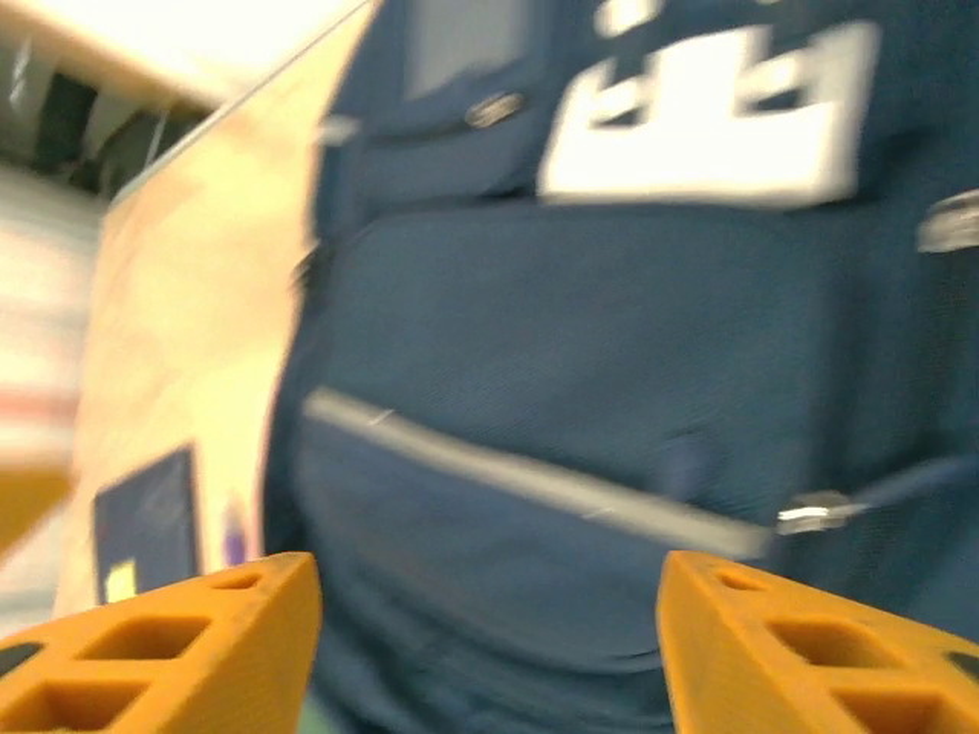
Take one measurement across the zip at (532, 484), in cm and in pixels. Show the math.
Real span ≈ 1.3 cm
Opposite edges: (528, 498), (540, 462)
Span in pixels = √((540 − 528)² + (498 − 462)²) = 38 px
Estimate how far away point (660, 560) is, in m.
0.178
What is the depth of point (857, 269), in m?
0.171
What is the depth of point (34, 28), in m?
0.568
